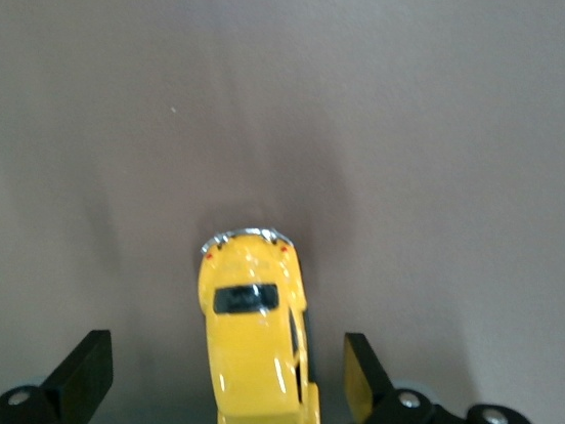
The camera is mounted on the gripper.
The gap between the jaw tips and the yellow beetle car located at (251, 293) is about 2.2 cm.
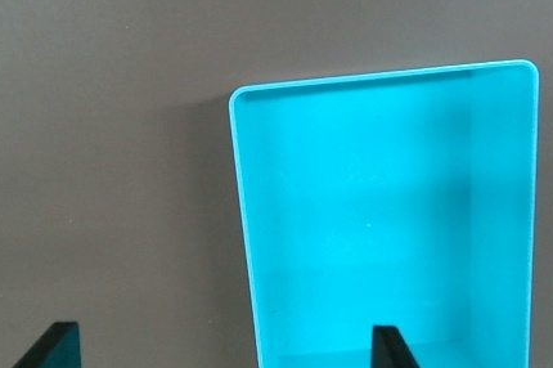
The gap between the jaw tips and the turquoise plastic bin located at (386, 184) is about 36.8 cm.
